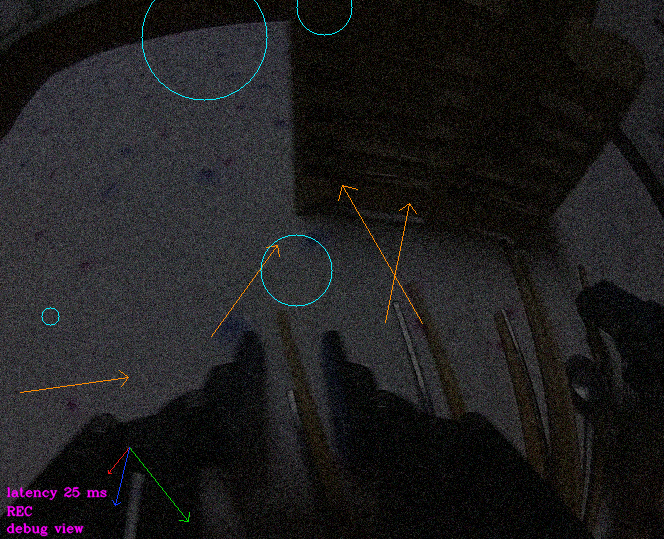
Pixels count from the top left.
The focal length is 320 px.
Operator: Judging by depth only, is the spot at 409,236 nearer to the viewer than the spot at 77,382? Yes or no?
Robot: no
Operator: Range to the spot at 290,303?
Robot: 0.134 m
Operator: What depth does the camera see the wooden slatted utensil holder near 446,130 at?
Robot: 0.110 m
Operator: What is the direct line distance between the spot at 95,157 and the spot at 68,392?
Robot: 0.162 m
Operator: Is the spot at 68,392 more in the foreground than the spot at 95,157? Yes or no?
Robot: yes
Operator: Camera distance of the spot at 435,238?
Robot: 0.162 m
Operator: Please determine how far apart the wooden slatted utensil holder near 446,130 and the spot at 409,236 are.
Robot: 0.063 m
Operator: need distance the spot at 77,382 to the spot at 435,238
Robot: 0.190 m
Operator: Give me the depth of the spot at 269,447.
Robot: 0.104 m
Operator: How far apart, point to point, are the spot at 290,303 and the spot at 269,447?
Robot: 0.061 m
